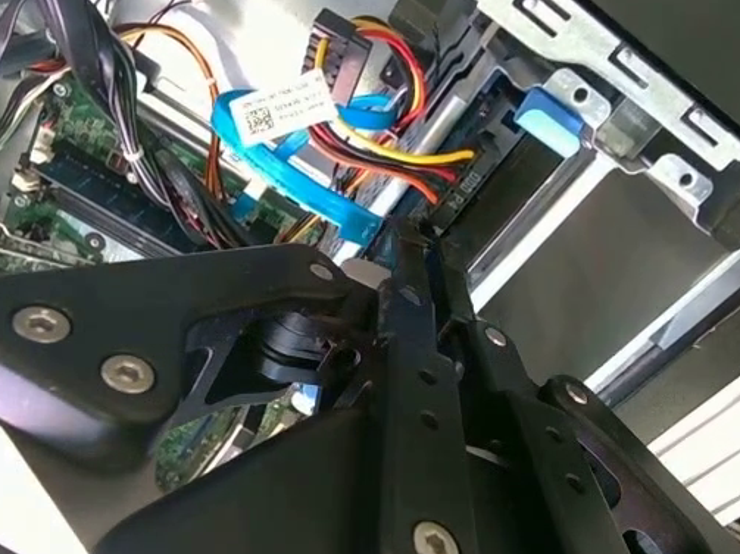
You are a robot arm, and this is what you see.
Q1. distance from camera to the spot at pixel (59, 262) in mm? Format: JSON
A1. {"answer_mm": 328}

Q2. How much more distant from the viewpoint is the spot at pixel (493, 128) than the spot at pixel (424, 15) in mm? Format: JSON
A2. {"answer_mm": 27}

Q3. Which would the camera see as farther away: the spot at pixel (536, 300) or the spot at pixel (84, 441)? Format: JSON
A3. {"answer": "spot at pixel (536, 300)"}

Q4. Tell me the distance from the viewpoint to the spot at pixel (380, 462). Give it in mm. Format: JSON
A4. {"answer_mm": 71}

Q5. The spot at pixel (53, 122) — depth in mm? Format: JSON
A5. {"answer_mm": 299}

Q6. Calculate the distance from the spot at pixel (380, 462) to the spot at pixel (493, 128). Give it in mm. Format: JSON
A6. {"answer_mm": 104}

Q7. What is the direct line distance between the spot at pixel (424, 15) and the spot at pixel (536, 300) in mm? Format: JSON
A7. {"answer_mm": 177}

